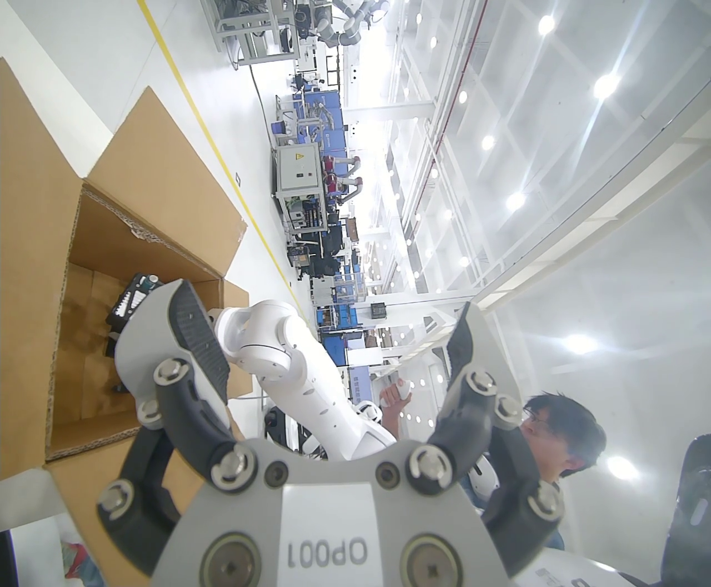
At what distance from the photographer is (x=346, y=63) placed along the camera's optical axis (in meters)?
6.240

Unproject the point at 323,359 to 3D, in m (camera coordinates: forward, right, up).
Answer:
(0.438, -0.026, -0.112)

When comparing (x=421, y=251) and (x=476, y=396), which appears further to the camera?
(x=421, y=251)

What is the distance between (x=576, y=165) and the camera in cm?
312.0

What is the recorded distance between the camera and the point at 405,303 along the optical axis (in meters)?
6.266

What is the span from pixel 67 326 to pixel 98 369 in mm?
76

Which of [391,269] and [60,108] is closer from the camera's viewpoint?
[60,108]

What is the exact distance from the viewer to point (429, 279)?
703.6 centimetres

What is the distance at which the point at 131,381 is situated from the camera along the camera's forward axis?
0.295 ft

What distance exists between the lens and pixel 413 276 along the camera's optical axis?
7328mm

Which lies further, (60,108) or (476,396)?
(60,108)

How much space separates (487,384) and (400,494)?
48 mm

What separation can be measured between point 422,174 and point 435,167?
0.388 m

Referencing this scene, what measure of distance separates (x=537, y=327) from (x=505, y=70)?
4.389 meters

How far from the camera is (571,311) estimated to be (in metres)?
3.557

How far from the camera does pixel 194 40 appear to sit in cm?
192.9

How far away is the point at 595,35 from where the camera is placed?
2612 millimetres

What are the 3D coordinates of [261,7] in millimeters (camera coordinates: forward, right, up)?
(2187, -690, 2551)

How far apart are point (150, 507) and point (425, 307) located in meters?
6.439

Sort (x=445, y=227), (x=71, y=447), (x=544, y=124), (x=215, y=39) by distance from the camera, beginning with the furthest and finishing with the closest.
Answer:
(x=445, y=227) > (x=544, y=124) > (x=215, y=39) > (x=71, y=447)

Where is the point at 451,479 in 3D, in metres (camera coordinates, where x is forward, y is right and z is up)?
(0.064, 0.028, -0.047)

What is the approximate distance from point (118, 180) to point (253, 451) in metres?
0.321

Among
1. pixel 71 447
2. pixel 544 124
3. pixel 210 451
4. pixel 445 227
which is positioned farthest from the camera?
pixel 445 227
